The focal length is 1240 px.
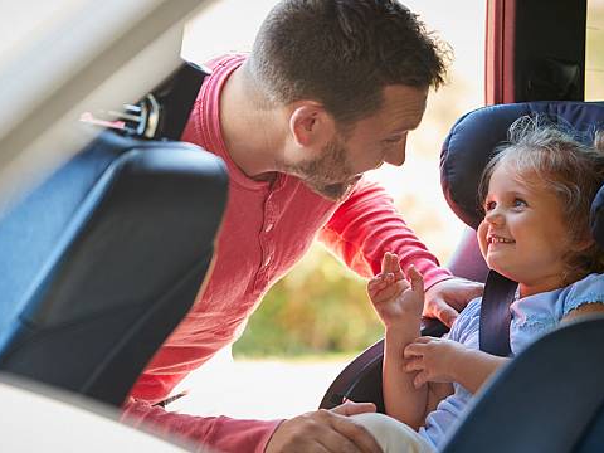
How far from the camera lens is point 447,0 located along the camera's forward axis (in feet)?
4.79

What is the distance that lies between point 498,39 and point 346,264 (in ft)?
1.20

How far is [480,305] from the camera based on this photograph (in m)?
1.53

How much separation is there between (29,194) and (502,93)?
62 cm

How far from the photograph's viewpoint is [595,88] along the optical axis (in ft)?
5.44

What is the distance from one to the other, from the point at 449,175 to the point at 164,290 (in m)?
0.41

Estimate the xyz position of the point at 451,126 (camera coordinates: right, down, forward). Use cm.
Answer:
(18, -12, 153)

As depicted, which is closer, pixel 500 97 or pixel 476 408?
pixel 476 408

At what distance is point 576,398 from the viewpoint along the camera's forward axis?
134 cm

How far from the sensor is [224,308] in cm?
141

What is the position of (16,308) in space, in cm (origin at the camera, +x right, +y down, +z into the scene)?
(-31, 9, 135)

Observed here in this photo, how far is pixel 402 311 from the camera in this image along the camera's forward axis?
149 centimetres

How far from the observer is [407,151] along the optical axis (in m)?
1.47

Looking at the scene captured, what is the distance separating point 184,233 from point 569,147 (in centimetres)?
49

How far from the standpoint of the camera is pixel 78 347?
4.40 ft

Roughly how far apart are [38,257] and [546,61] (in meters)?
0.74

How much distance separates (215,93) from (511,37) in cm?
45

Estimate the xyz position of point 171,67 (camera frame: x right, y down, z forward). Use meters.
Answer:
(-0.14, -0.17, 1.36)

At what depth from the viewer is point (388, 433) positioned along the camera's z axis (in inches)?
56.6
